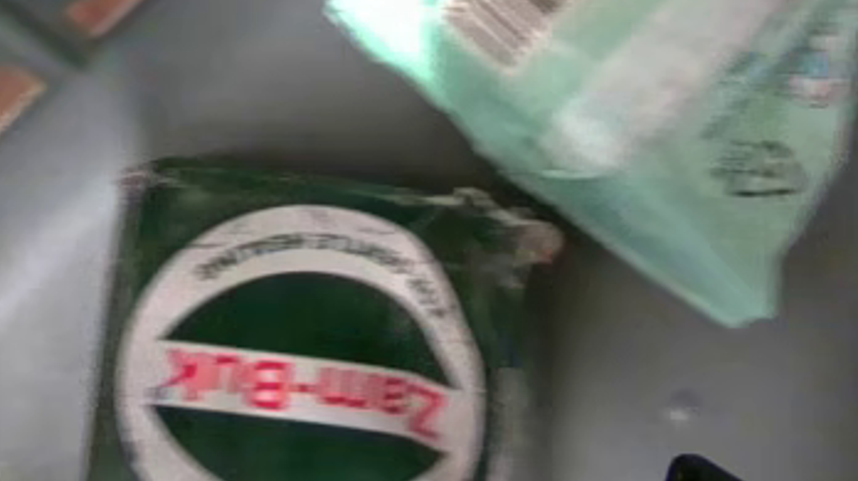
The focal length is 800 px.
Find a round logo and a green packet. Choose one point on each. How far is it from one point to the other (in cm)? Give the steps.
Round logo: at (262, 390), depth ≈ 12.3 cm
Green packet: at (306, 413), depth ≈ 12.3 cm
Gap in the image plane ≈ 0.8 cm
Depth gap = 12.3 - 12.3 = 0.0 cm
Straight-line distance = sqrt(gap in the image plane^2 + depth gap^2) = sqrt(0.8^2 + 0.0^2) = 0.8 cm
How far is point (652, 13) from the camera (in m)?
0.115
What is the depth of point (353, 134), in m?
0.143
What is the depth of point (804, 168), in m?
0.113
